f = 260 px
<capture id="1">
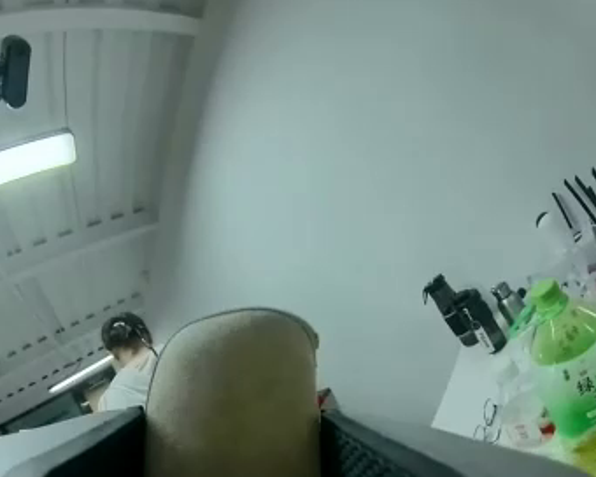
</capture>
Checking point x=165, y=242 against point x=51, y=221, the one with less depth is point x=51, y=221.
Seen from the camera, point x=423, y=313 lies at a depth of 1.04 m.
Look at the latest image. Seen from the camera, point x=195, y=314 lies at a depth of 2.35 m.
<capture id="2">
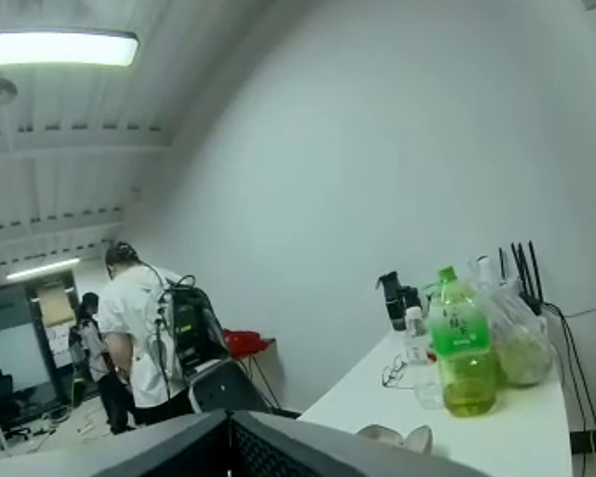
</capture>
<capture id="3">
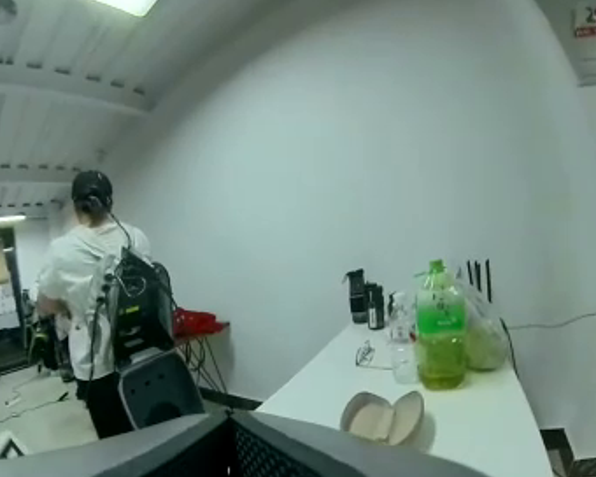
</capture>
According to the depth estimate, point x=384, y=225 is 1.32 m from the camera.
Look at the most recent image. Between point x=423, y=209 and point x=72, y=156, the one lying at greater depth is point x=72, y=156.
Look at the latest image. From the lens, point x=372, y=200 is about 1.34 m away.
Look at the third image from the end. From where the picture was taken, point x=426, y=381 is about 1.09 m away.
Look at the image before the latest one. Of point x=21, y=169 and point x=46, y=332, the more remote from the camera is point x=46, y=332.
